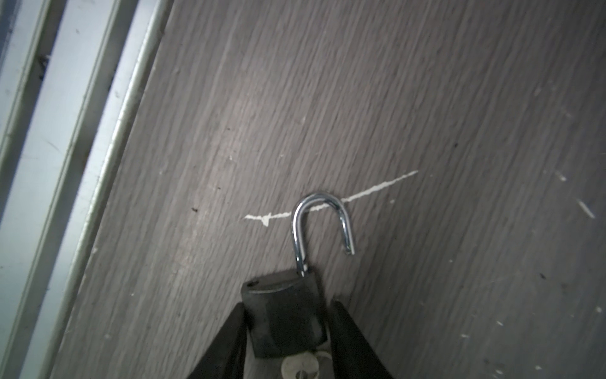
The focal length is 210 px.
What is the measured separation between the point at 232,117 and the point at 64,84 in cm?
7.7

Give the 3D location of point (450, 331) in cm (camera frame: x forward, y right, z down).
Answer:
(9.7, 7.4, 6.0)

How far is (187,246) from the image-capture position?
0.325ft

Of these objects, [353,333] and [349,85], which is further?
[349,85]

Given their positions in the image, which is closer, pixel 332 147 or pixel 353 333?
pixel 353 333

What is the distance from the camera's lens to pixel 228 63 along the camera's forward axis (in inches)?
3.74

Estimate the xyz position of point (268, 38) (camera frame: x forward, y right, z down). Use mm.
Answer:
(94, -10, -64)

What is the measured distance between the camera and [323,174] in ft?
0.313

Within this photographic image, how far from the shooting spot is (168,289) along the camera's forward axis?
0.328ft

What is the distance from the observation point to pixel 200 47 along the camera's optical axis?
9.5 cm

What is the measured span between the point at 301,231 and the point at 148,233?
0.071m

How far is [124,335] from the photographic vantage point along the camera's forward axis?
102 mm

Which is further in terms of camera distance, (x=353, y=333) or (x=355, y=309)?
(x=355, y=309)

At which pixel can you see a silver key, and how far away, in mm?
(301, 365), 99 mm

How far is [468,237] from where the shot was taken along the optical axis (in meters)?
0.095

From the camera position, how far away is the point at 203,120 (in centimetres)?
9.7

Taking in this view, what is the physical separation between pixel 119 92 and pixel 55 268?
0.275 ft

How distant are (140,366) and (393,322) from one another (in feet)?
0.400

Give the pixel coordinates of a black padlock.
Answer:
[283,316]
